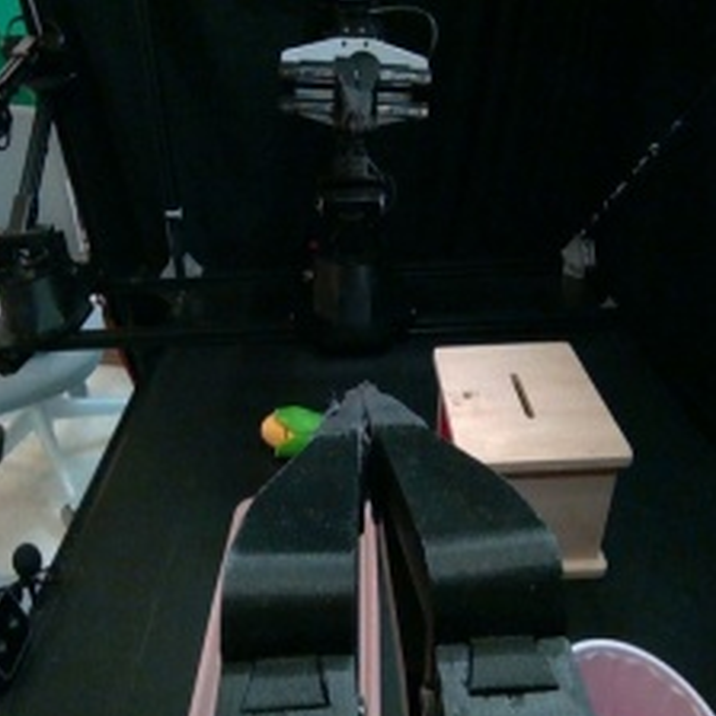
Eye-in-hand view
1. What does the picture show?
A closed black gripper is above a dark work surface with a green and yellow object, a slotted wooden box and part of a pink container, with a robot arm in the background.
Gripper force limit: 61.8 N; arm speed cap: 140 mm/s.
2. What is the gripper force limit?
The gripper force limit is 61.8 N.
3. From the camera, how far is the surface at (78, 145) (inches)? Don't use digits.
thirty-three inches
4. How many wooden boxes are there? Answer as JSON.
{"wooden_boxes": 1}
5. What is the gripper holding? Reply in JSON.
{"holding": null}
